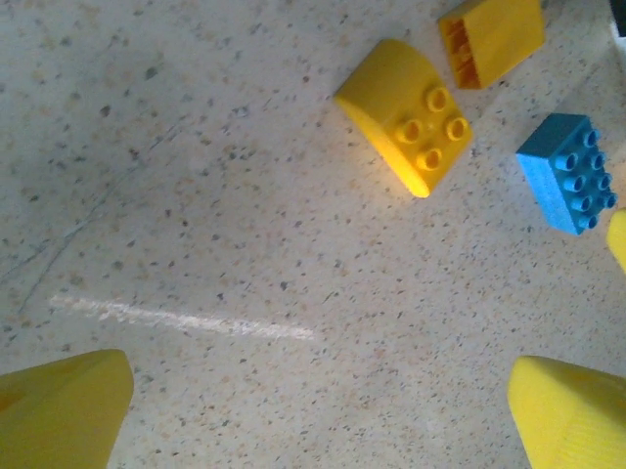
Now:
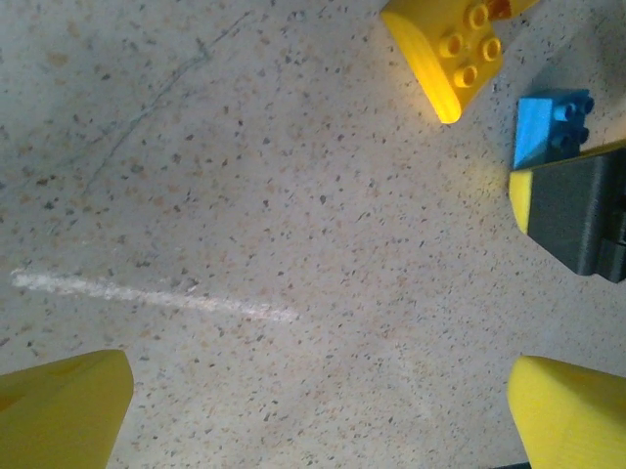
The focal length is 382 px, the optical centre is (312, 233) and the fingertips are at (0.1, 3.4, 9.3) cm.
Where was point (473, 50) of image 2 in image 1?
[437, 130]
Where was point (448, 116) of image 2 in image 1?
[418, 192]
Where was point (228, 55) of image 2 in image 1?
[166, 160]
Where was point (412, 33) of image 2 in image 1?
[367, 119]
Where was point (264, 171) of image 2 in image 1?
[216, 266]
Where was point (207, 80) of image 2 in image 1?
[145, 187]
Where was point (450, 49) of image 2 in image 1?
[407, 136]
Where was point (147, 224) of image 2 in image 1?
[92, 331]
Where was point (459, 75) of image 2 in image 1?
[421, 159]
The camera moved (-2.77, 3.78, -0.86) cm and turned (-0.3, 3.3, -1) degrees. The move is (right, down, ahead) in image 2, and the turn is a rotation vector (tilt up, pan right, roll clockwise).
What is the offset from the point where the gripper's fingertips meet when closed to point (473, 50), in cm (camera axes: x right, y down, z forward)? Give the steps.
Match in image 1: (437, 130)
Lens distortion: small
Corrected for the turn = (437, 130) rotated by (0.3, -3.3, 1) degrees = (415, 132)
Shift in y = 132 − 50 = 82 px
Pixels from centre = 132 − 233 = -101 px
Depth = (focal length × move down − pixels from centre × move ahead) ÷ shift = (382 × 3.78 − (-101) × (-0.86)) ÷ 82 = (1443.96 − 86.86) ÷ 82 = 1357.1 ÷ 82 = 16.5 cm
Right of the camera = (x − centre x) × depth ÷ focal length = (473 − 312) × 16.5 ÷ 382 = 7.0 cm
Down from the camera = (y − centre y) × depth ÷ focal length = (50 − 233) × 16.5 ÷ 382 = -7.9 cm
Offset = (right, down, depth) − fingertips = (7.0, -7.9, 16.5) − (0.1, 3.4, 9.3) = (6.9, -11.3, 7.2) cm
Would closing now pinch that exact spot? no
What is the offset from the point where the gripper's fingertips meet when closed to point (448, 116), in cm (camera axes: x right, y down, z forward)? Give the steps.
Match in image 1: (418, 192)
Lens distortion: small
Corrected for the turn = (418, 192) rotated by (0.3, -3.3, 1) degrees = (395, 192)
Shift in y = 192 − 116 = 76 px
Pixels from centre = 192 − 233 = -41 px
Depth = (focal length × move down − pixels from centre × move ahead) ÷ shift = (382 × 3.78 − (-41) × (-0.86)) ÷ 76 = (1443.96 − 35.26) ÷ 76 = 1408.7 ÷ 76 = 18.5 cm
Right of the camera = (x − centre x) × depth ÷ focal length = (448 − 312) × 18.5 ÷ 382 = 6.6 cm
Down from the camera = (y − centre y) × depth ÷ focal length = (116 − 233) × 18.5 ÷ 382 = -5.7 cm
Offset = (right, down, depth) − fingertips = (6.6, -5.7, 18.5) − (0.1, 3.4, 9.3) = (6.5, -9.1, 9.2) cm
Would closing now pinch that exact spot? no
